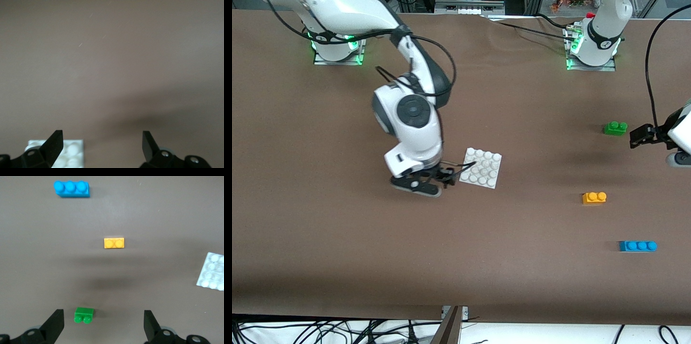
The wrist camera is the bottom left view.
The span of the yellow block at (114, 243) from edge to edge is 3.2 cm.
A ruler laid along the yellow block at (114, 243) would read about 6.2 cm.
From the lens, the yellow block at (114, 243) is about 42.6 cm away.
